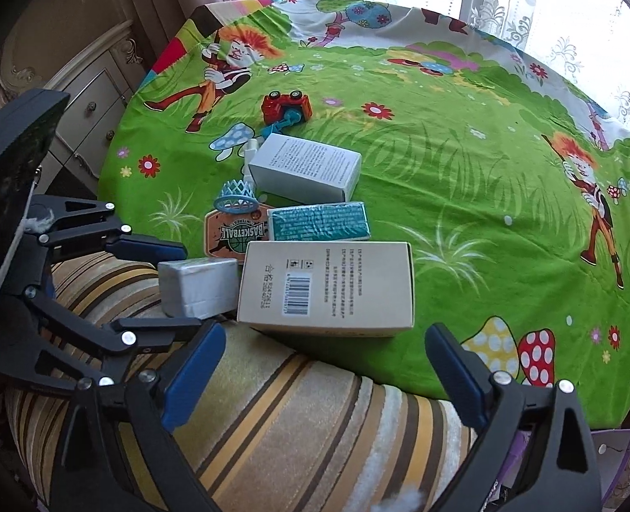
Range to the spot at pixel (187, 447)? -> about 8.7 cm
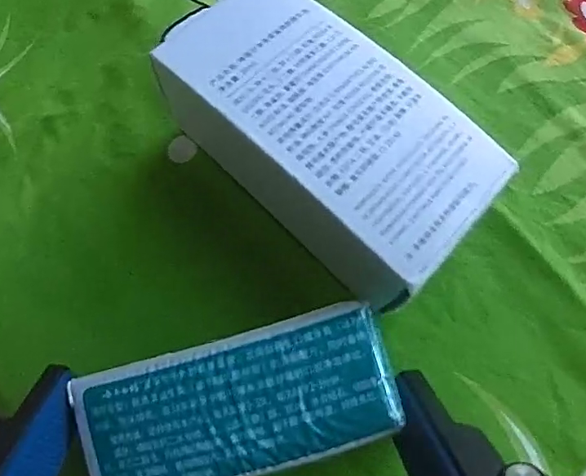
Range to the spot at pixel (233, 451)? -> about 9.6 cm
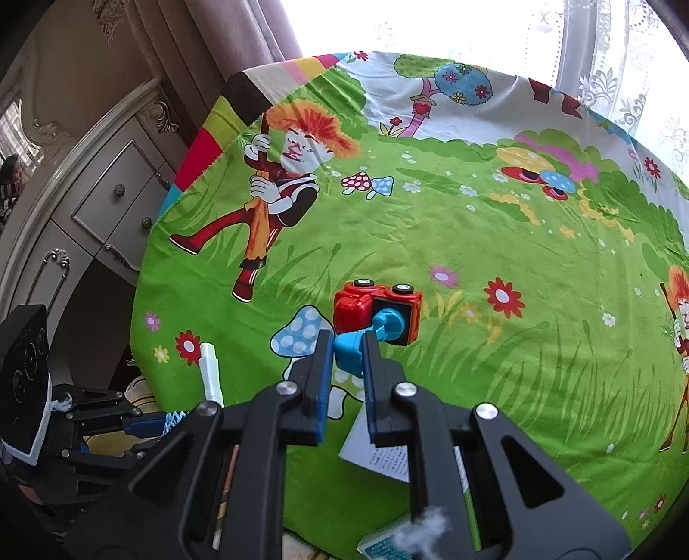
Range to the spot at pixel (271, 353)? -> about 20.6 cm
